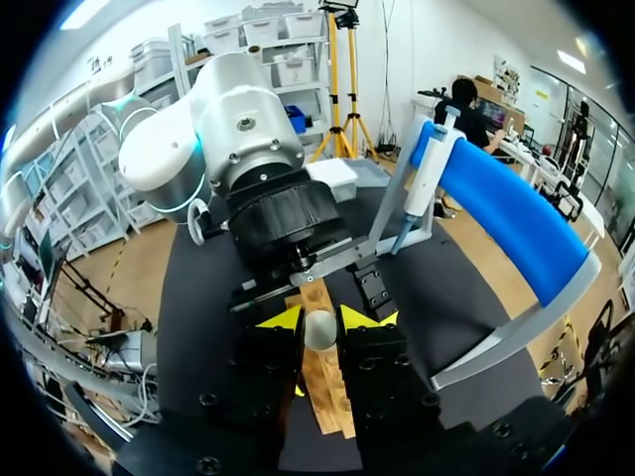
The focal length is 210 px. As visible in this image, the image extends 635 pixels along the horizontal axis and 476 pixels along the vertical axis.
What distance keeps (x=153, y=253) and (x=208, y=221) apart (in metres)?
2.021

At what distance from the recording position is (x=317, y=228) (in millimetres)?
106

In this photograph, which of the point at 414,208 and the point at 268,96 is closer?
the point at 268,96

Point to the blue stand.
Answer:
[507,213]

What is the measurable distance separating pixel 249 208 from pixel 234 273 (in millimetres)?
359

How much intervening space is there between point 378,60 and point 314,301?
256.2 centimetres

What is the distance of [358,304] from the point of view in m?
0.345

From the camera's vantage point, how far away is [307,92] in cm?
186.3

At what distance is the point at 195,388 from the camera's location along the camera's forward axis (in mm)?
234

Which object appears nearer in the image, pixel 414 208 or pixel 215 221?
pixel 414 208

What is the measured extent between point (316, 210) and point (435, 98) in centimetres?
233.4

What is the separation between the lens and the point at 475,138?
1012 mm

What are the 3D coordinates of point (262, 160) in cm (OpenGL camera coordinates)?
(-4.8, 5.8, -16.0)

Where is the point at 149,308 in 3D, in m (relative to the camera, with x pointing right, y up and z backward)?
(-1.322, -0.593, -1.117)

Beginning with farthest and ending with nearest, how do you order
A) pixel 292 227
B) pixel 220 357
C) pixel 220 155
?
pixel 220 357, pixel 220 155, pixel 292 227

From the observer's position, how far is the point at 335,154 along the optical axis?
1833 millimetres

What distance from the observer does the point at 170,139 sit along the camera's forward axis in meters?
0.159

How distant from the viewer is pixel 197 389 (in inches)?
9.20
